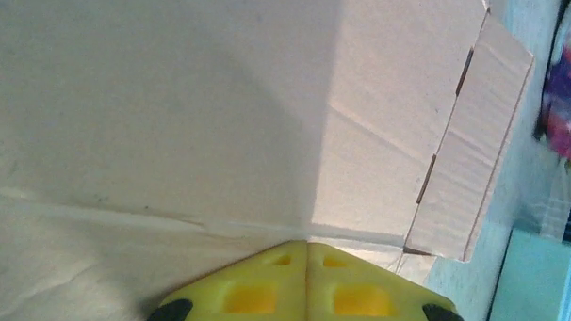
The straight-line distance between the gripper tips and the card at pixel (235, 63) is 0.05 m.
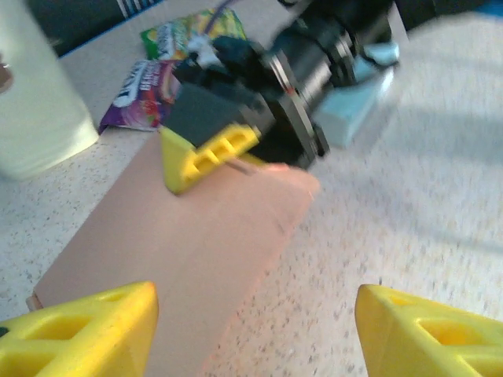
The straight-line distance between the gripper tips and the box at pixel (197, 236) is 0.08 m.
